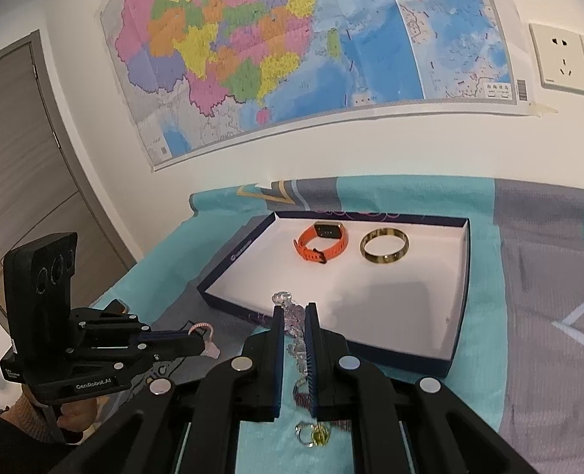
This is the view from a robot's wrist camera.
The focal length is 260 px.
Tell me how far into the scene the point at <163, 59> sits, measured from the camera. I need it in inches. 18.1 in.
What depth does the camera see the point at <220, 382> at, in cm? 6.7 cm.
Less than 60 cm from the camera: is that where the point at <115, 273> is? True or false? False.
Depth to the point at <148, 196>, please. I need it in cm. 89.7 cm.
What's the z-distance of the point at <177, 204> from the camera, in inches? 31.7 in.
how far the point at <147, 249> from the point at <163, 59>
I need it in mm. 1081 mm.
